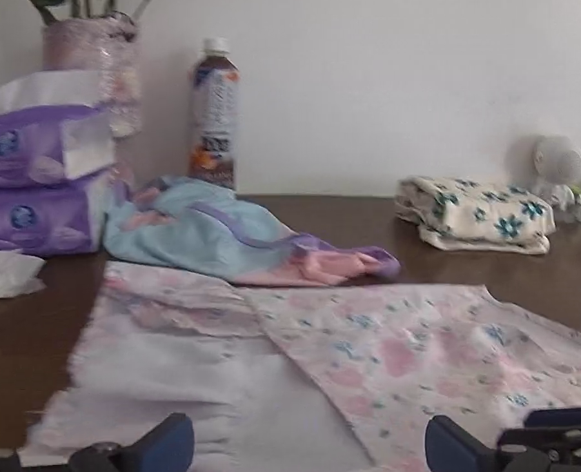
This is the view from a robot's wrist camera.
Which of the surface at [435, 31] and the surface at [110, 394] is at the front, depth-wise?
surface at [110, 394]

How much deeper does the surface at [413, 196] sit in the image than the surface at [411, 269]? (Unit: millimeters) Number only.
117

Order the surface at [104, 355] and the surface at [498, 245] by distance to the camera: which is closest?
surface at [104, 355]

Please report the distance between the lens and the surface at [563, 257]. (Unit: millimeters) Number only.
517

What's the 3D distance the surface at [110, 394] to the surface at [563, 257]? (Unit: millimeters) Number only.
523

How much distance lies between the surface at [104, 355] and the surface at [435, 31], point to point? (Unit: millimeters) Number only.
633

